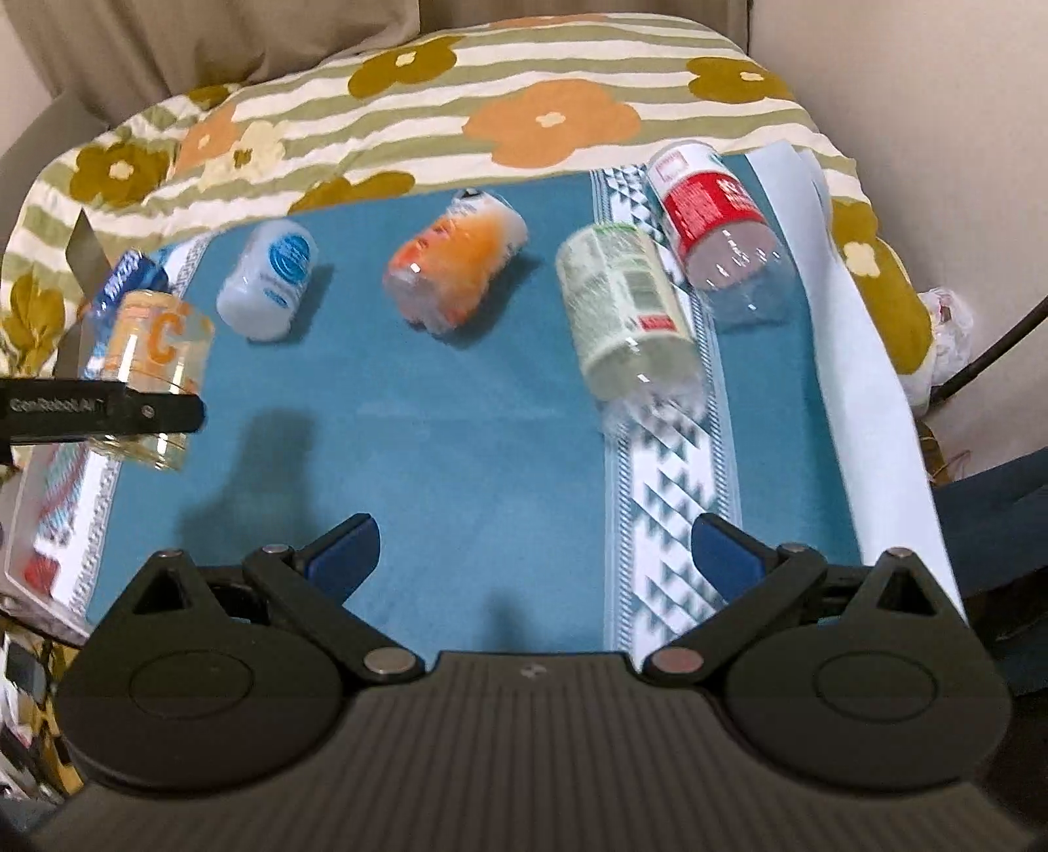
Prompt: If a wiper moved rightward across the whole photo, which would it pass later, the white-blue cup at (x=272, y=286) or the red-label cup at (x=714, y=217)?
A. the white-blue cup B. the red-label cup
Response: B

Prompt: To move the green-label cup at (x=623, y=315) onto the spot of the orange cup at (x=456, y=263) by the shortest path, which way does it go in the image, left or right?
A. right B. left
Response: B

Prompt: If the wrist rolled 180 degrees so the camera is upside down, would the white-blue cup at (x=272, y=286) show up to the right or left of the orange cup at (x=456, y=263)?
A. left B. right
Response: B

